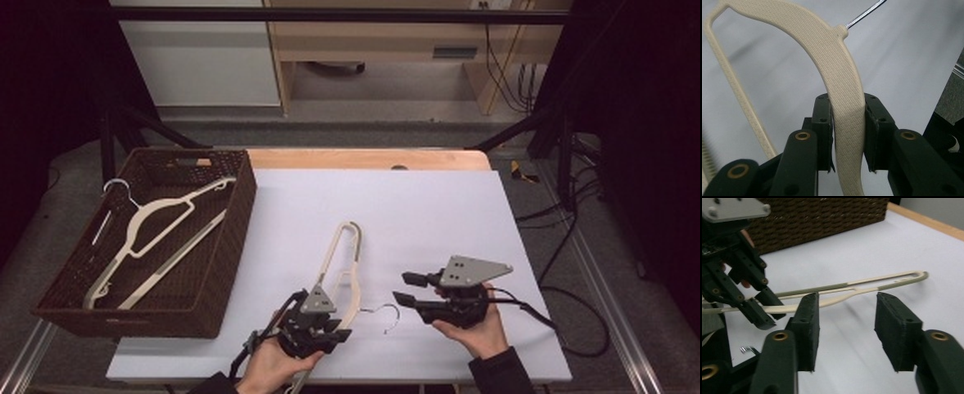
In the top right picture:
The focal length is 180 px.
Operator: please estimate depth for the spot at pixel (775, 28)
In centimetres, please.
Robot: 17.5 cm
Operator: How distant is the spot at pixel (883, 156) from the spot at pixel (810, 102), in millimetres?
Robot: 90 mm
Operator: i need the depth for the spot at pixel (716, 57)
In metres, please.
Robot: 0.146 m
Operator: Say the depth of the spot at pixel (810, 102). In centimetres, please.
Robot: 15.1 cm
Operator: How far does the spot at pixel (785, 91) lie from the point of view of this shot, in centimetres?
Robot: 15.0 cm
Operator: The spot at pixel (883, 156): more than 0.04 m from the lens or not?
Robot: yep
